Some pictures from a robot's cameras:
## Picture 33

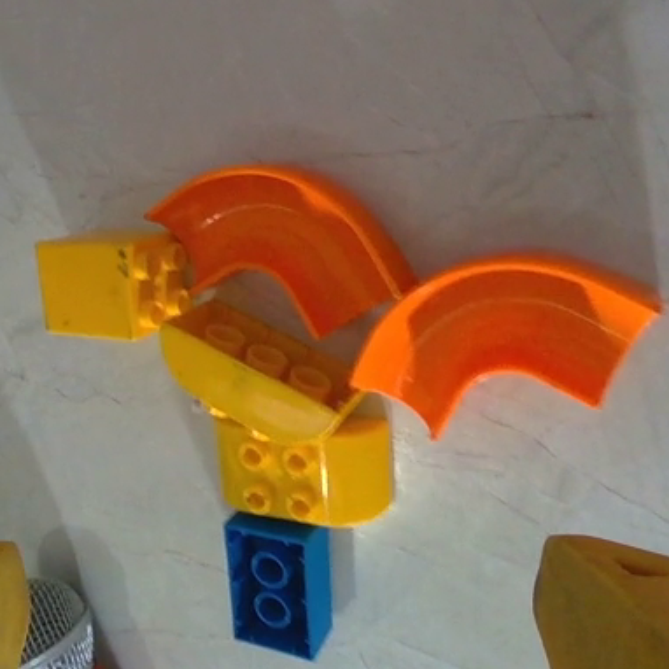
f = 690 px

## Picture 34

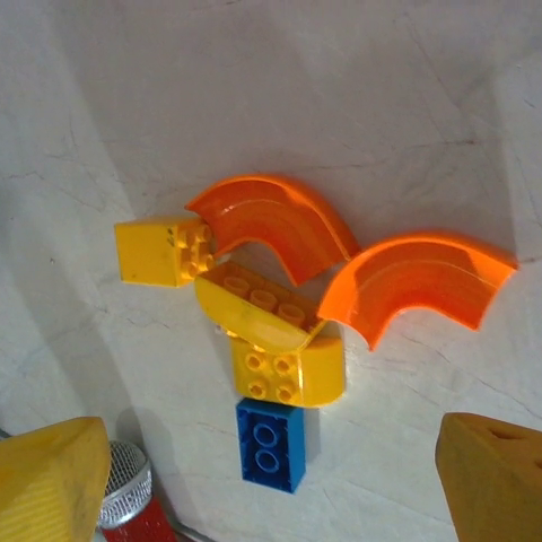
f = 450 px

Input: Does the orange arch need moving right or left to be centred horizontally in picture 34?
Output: Left
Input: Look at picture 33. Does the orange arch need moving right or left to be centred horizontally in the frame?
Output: Left
